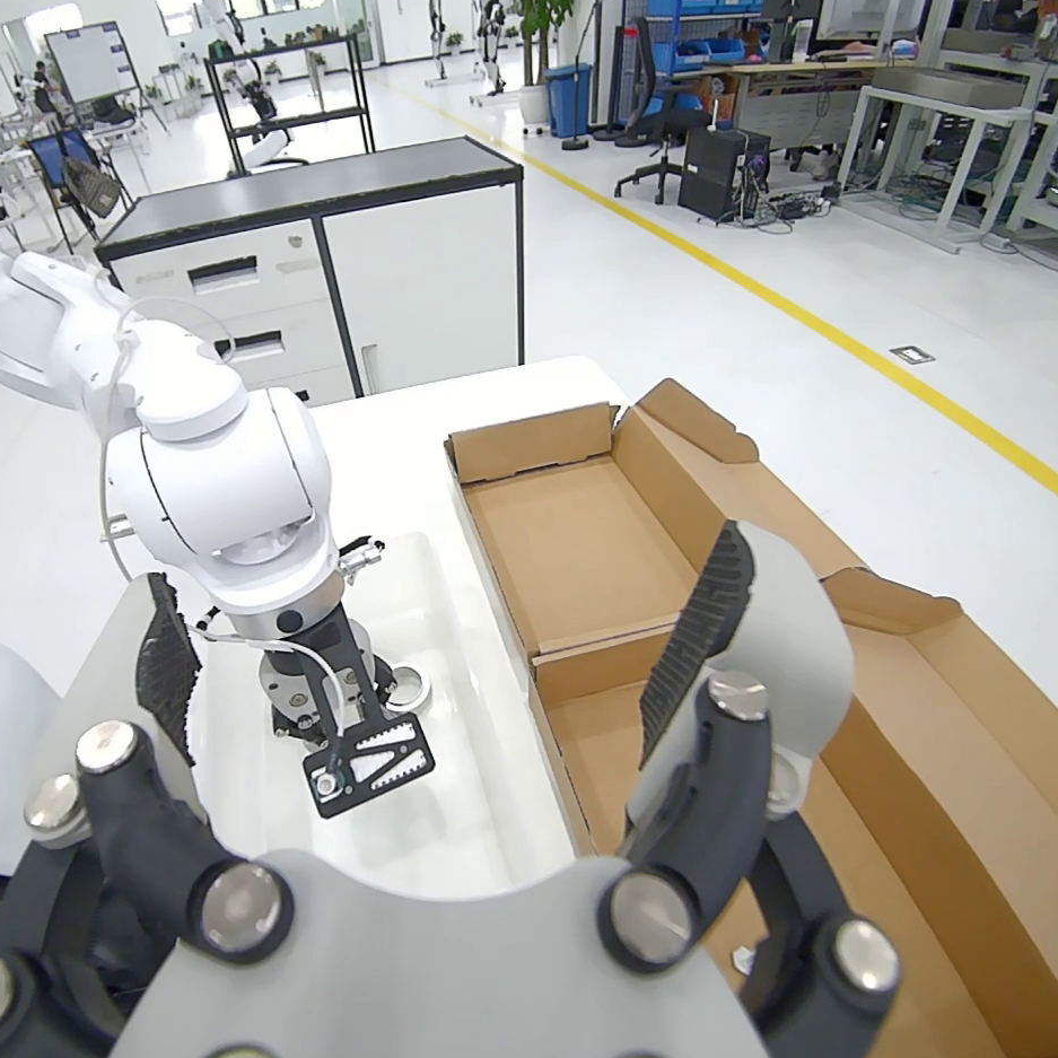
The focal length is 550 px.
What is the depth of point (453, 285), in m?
1.045
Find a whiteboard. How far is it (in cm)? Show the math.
Pixel: (90, 54)
Edge pixels: (80, 27), (103, 96)
Size in pixels = √((103 − 80)² + (96 − 27)²) = 73 px
Actual size ≈ 57.7 cm
Depth = focal length × actual size / size in pixels = 550 × 57.7 / 73 = 434.7 cm
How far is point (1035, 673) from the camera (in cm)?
110.7
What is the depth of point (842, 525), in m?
1.471
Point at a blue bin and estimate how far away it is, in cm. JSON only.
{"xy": [562, 88], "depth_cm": 442.9}
